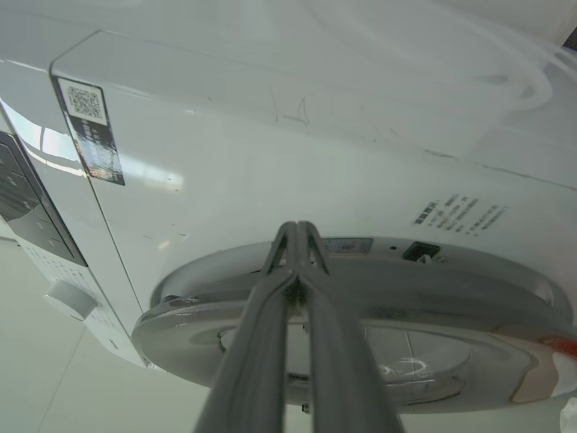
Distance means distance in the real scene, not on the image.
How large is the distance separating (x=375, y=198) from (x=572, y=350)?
176 millimetres

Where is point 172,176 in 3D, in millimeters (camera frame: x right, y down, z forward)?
(-72, -25, 185)

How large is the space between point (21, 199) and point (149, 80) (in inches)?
6.48

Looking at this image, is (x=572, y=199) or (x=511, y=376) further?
(x=511, y=376)

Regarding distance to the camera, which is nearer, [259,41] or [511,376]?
[259,41]

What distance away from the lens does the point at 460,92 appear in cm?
20.1

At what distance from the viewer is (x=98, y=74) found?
14.5cm

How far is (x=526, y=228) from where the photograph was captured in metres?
0.20

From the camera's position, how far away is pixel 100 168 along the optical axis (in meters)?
0.19

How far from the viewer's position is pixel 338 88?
0.18 meters

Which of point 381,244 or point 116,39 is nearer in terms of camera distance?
point 116,39

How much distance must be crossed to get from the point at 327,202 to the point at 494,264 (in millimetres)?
144

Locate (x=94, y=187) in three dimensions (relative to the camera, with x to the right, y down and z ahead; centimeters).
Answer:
(-13.0, -2.0, 19.9)

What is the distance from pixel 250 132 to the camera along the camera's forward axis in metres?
0.16

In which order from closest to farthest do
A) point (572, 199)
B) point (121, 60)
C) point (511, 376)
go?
point (121, 60)
point (572, 199)
point (511, 376)

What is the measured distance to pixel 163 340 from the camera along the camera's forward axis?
260 mm

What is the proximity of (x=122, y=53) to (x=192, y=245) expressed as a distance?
5.39 inches

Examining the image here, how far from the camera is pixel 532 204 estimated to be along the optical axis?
0.18m

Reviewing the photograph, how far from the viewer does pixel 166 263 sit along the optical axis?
26.2cm

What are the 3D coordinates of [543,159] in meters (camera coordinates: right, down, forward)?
(0.160, -0.036, 0.180)

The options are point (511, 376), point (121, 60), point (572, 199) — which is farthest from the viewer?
point (511, 376)

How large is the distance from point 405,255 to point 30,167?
0.27 m

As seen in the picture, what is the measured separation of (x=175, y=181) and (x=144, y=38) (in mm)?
86
